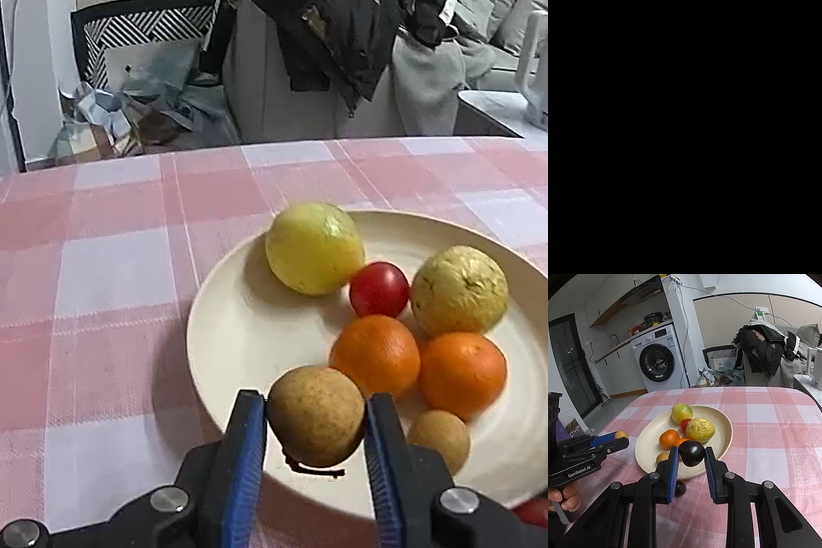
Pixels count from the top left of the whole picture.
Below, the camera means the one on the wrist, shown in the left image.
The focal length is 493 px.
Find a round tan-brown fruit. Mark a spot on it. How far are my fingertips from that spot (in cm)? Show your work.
Where the fingertips would meet: at (313, 409), depth ~ 13.1 cm
Round tan-brown fruit: at (315, 424), depth ~ 10.9 cm
Ahead = object depth - fingertip depth = 10.9 - 13.1 = -2.2 cm
Right of the fingertips ~ 0.1 cm
Down from the fingertips ~ -0.2 cm
Straight-line distance = sqrt(ahead**2 + right**2 + down**2) = sqrt((-2.2)**2 + 0.1**2 + (-0.2)**2) = 2.2 cm
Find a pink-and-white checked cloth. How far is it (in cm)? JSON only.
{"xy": [25, 337], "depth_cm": 22.2}
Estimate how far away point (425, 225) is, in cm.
28.9
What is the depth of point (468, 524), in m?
0.070
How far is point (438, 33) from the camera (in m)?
1.050
